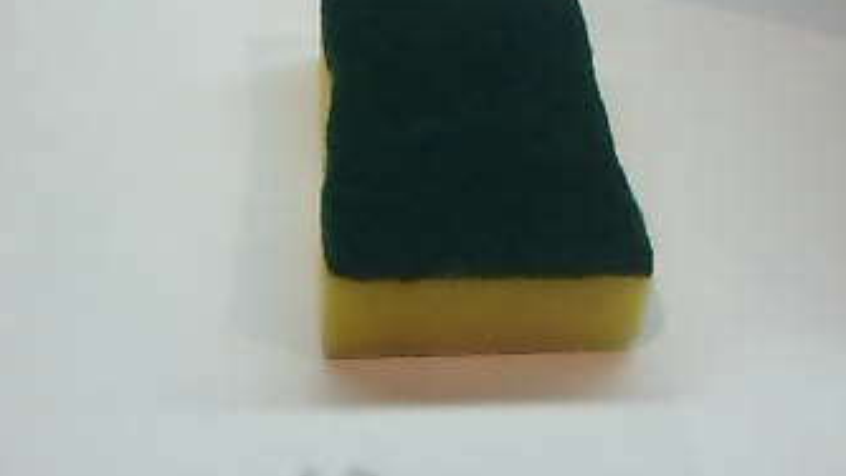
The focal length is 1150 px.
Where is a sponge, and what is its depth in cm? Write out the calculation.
Location: (479, 216)
Endpoints: (328, 163), (616, 163)
Apparent size = 616 - 328 = 288 px
Real size ≈ 6.5 cm
Distance = focal length × real size / apparent size = 1150 × 6.5 / 288 = 26.0 cm
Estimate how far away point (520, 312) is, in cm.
24.4
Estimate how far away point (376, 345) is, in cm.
24.7
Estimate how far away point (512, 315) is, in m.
0.245
